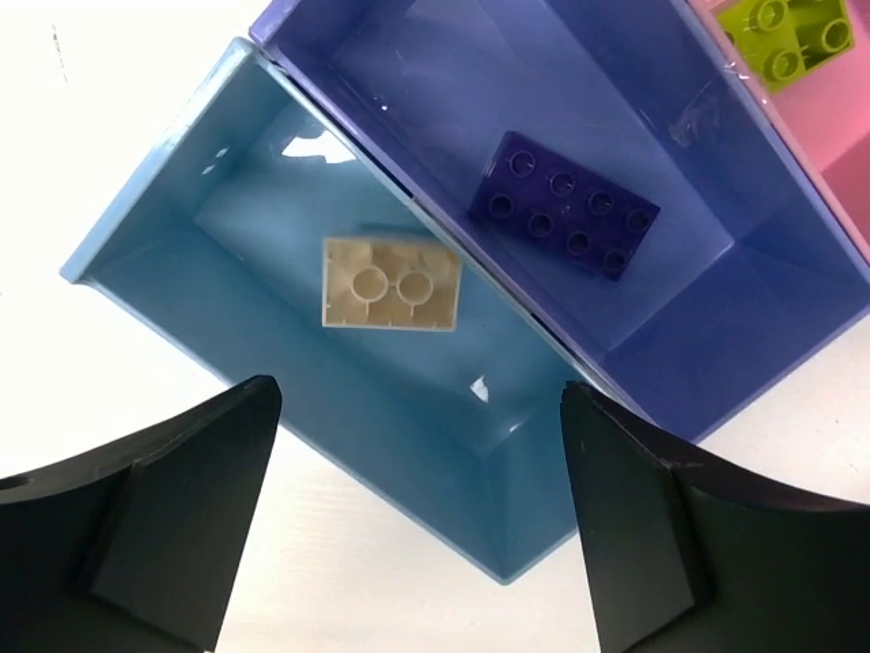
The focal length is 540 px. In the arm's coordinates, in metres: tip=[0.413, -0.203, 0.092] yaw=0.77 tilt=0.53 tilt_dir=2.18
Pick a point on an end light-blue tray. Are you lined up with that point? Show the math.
End light-blue tray: pixel (207, 245)
Going straight down, the gripper lands at: (407, 338)
Error right in the image: about -0.072 m
Error up in the image: about 0.028 m
Image right, in the arm's axes = (cos(yaw), sin(yaw)) = (cos(0.77), sin(0.77)) = (0.718, 0.696)
Image up, in the arm's axes = (-sin(yaw), cos(yaw)) = (-0.696, 0.718)
Move = error right * image right + error up * image up = -0.072 * (0.718, 0.696) + 0.028 * (-0.696, 0.718) = (-0.071, -0.030) m
Goal = tip + move = (0.413, -0.203) + (-0.071, -0.030) = (0.342, -0.233) m
Length of the move = sqrt((-0.071)^2 + (-0.030)^2) = 0.077 m
Lined up (within 0.02 m)? 0.077 >= 0.02, so no
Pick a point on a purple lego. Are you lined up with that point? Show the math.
Purple lego: pixel (538, 196)
Going straight down, the gripper lands at: (407, 338)
Error right in the image: about 0.048 m
Error up in the image: about 0.045 m
Image right, in the arm's axes = (cos(yaw), sin(yaw)) = (cos(0.77), sin(0.77)) = (0.718, 0.696)
Image up, in the arm's axes = (-sin(yaw), cos(yaw)) = (-0.696, 0.718)
Move = error right * image right + error up * image up = 0.048 * (0.718, 0.696) + 0.045 * (-0.696, 0.718) = (0.003, 0.066) m
Goal = tip + move = (0.413, -0.203) + (0.003, 0.066) = (0.416, -0.137) m
Length of the move = sqrt(0.003^2 + 0.066^2) = 0.066 m
Lined up (within 0.02 m)? 0.066 >= 0.02, so no
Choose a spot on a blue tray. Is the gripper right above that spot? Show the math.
Blue tray: pixel (744, 278)
Going straight down, the gripper lands at: (407, 338)
Error right in the image: about 0.122 m
Error up in the image: about 0.018 m
Image right, in the arm's axes = (cos(yaw), sin(yaw)) = (cos(0.77), sin(0.77)) = (0.718, 0.696)
Image up, in the arm's axes = (-sin(yaw), cos(yaw)) = (-0.696, 0.718)
Move = error right * image right + error up * image up = 0.122 * (0.718, 0.696) + 0.018 * (-0.696, 0.718) = (0.075, 0.098) m
Goal = tip + move = (0.413, -0.203) + (0.075, 0.098) = (0.488, -0.105) m
Length of the move = sqrt(0.075^2 + 0.098^2) = 0.123 m
Lined up (within 0.02 m)? 0.123 >= 0.02, so no
